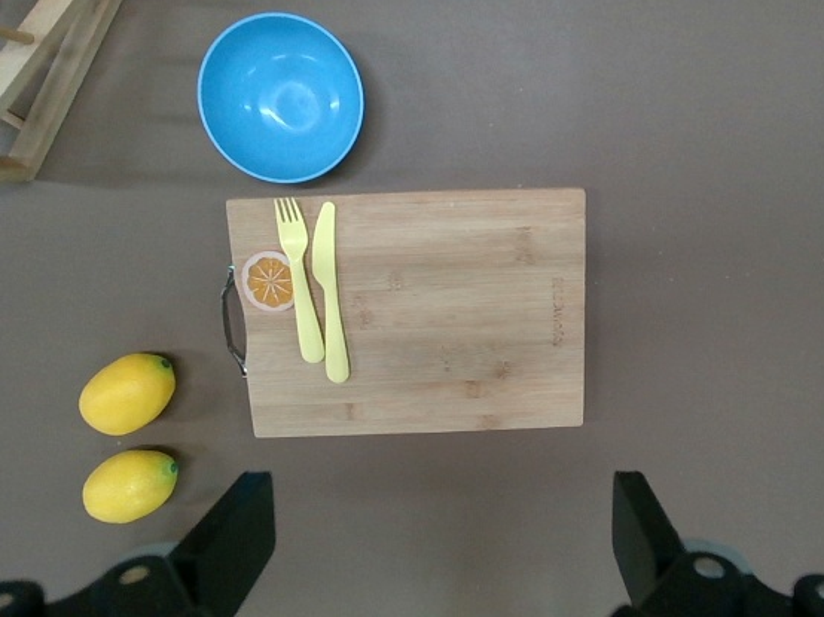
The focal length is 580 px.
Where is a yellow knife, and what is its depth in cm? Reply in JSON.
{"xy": [322, 249], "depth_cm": 53.6}
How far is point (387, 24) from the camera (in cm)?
51.4
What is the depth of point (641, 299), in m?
0.571
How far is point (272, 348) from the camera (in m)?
0.555
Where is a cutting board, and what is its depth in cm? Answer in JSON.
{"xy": [461, 283], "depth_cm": 55.0}
